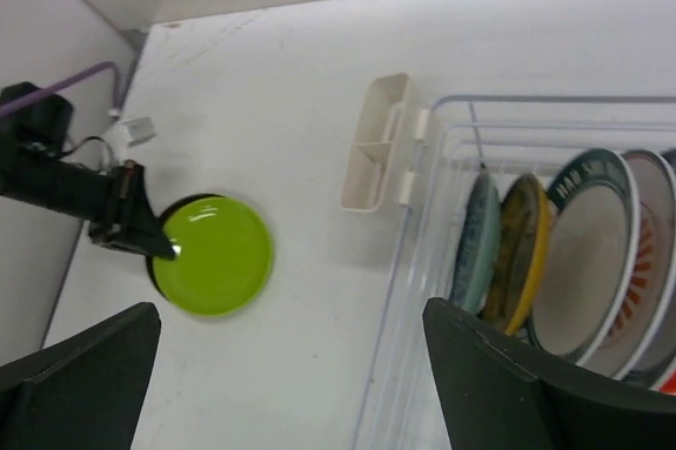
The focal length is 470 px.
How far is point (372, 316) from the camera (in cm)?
50.0
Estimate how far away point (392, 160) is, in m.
0.376
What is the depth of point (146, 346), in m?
0.138
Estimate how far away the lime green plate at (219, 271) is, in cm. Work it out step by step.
True size: about 14.9 cm
Edge pixels: (193, 312), (230, 198)
Size in the image = sqrt((230 - 193)^2 + (312 - 198)^2) = 120 px
Distance from the camera = focal length * true size / size in the image = 470 * 14.9 / 120 = 58.4 cm
